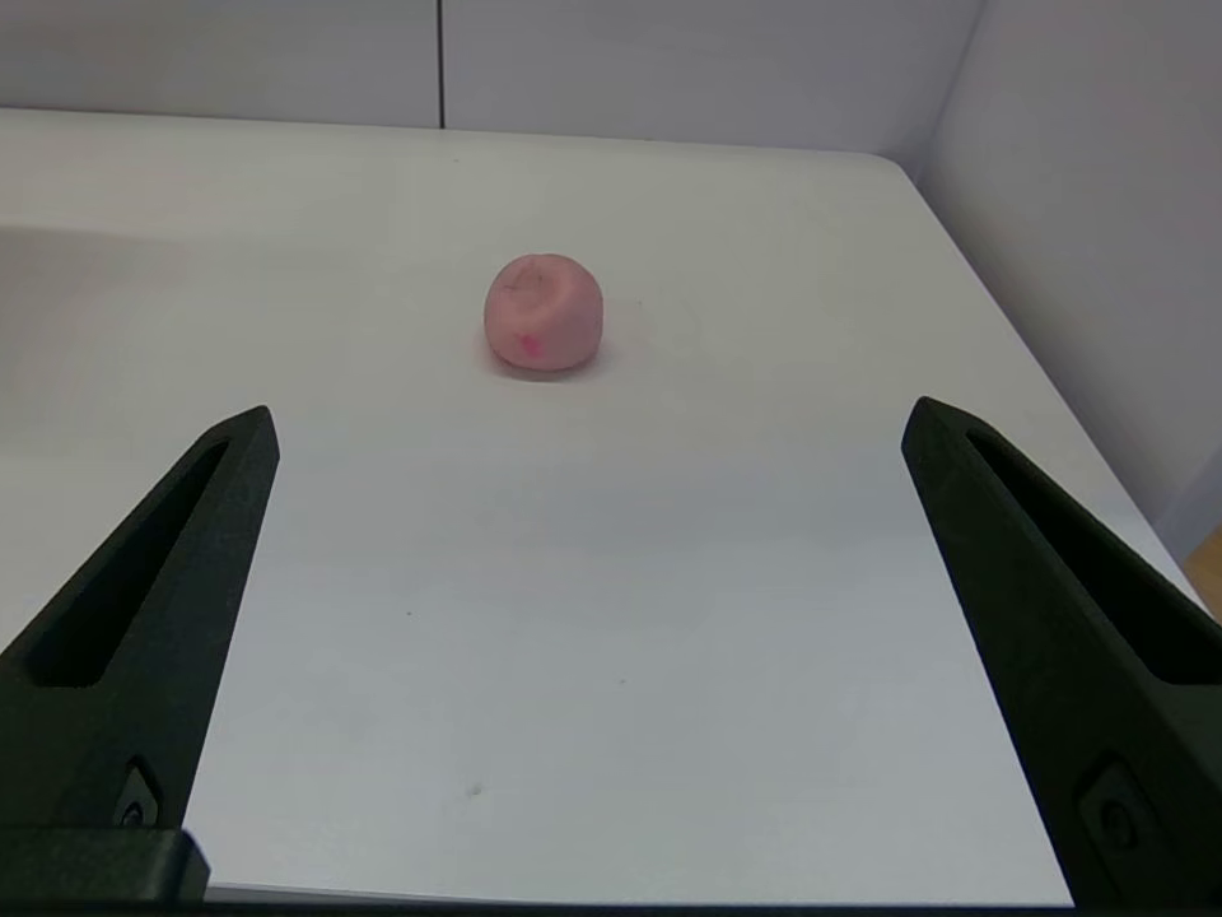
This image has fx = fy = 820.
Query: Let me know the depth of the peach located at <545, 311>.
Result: 404 millimeters
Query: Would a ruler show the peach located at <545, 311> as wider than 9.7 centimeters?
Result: no
